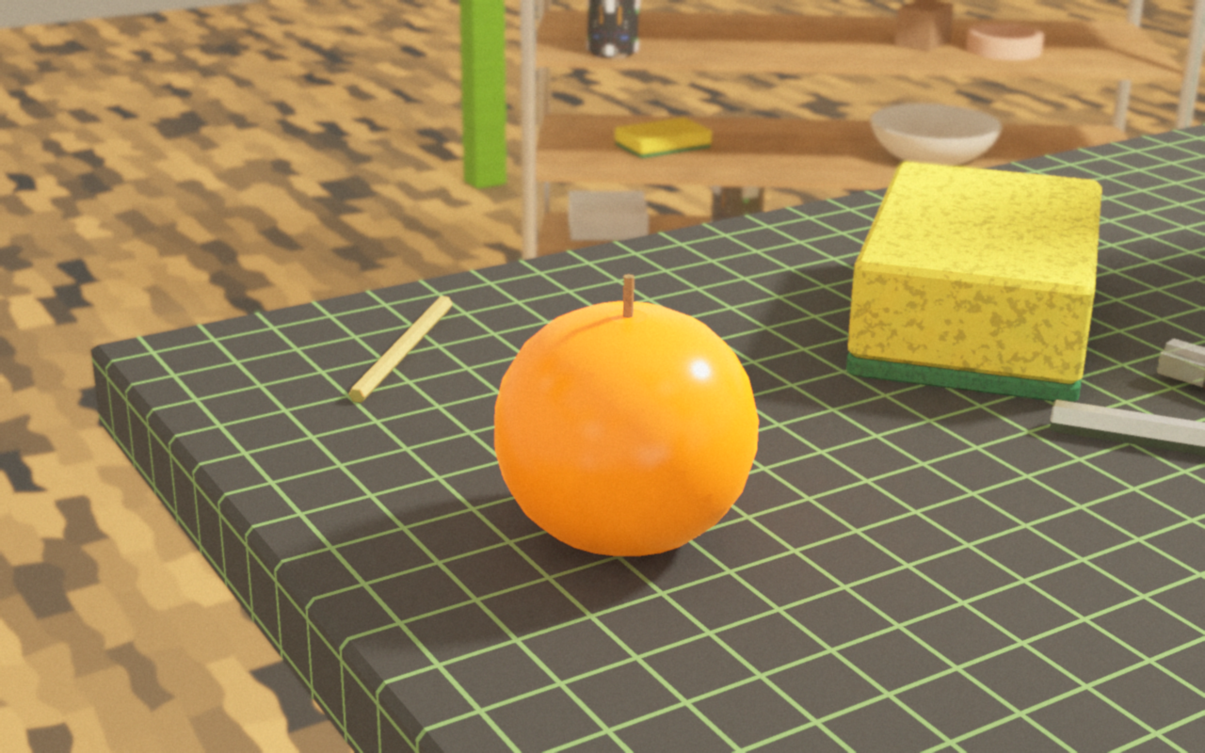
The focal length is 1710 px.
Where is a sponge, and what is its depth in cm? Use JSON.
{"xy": [977, 282], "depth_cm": 50.1}
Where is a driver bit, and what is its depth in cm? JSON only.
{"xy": [399, 350], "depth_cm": 52.8}
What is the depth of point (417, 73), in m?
4.317
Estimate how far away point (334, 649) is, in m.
0.393
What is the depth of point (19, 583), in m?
2.089
